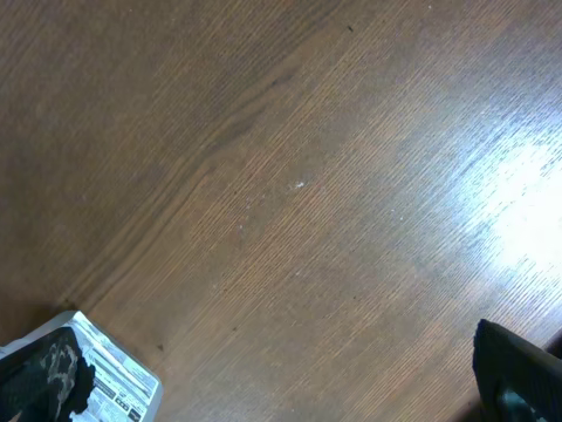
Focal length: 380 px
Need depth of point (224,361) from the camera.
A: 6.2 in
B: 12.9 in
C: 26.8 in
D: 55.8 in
B: 12.9 in
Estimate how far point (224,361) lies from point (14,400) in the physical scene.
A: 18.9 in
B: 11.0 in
B: 11.0 in
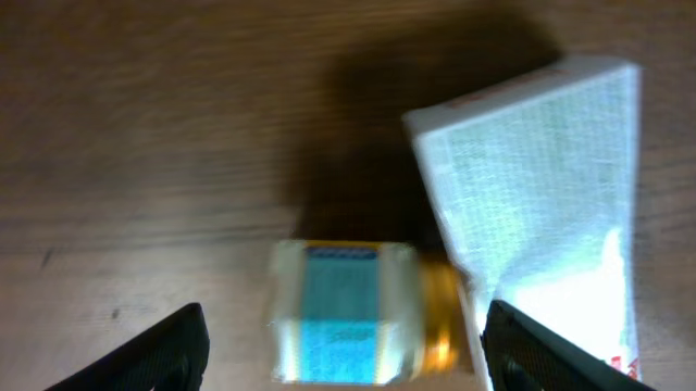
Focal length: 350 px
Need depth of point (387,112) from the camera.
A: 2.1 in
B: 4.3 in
B: 4.3 in
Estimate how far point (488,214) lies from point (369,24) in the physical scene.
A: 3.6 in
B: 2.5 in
B: 2.5 in
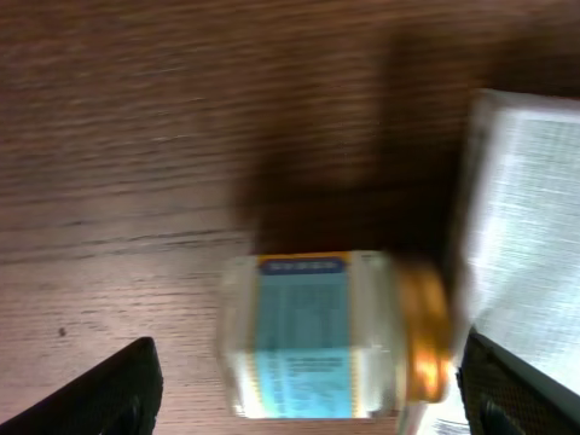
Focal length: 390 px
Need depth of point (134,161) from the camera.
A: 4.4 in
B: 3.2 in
A: 4.4 in
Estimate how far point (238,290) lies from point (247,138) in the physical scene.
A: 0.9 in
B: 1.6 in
B: 1.6 in
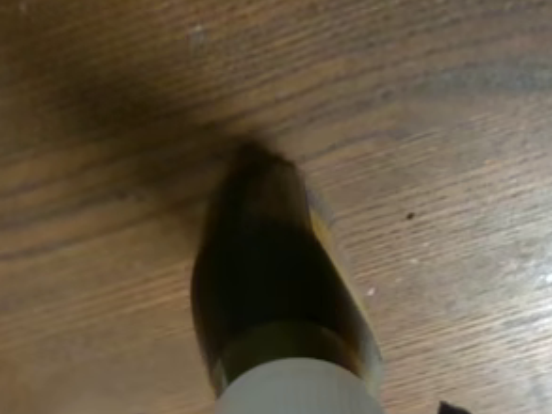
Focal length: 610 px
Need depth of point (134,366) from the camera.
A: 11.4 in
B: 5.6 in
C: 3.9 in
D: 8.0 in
D: 8.0 in
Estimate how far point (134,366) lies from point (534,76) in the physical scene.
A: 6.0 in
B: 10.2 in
A: 6.0 in
